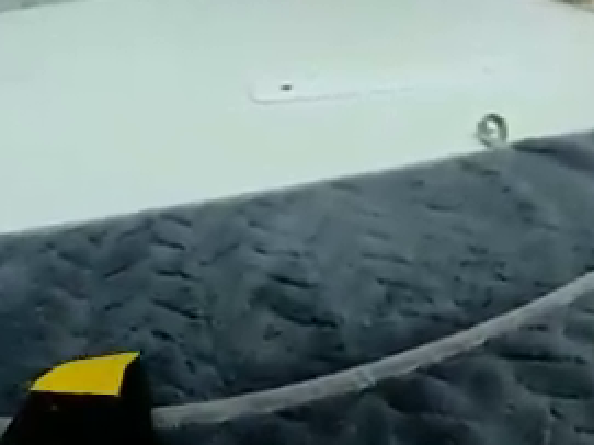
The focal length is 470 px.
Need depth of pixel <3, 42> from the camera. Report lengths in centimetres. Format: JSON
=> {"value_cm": 53.5}
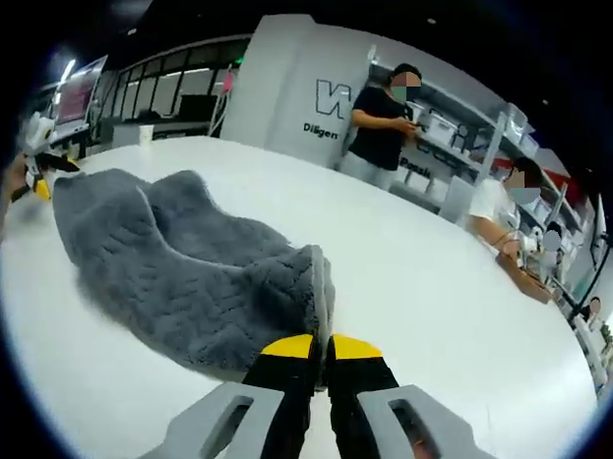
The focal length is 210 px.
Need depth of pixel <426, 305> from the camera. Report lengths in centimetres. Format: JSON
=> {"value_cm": 25.2}
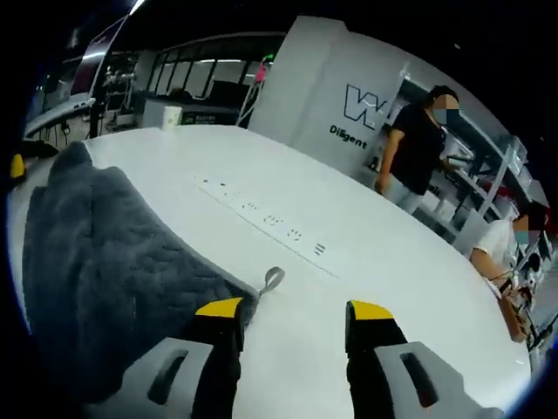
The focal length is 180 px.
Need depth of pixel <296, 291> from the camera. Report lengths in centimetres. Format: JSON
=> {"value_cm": 18.9}
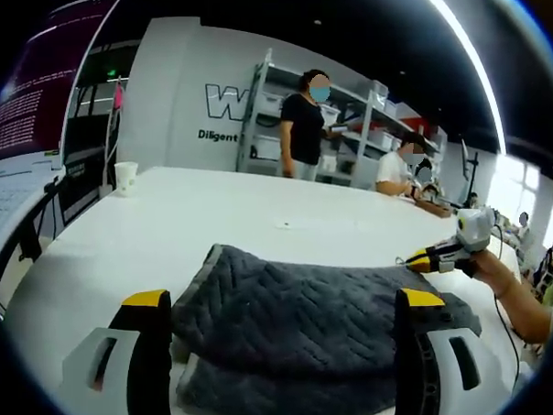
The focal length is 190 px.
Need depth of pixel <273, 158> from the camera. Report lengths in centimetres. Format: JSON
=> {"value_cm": 232.4}
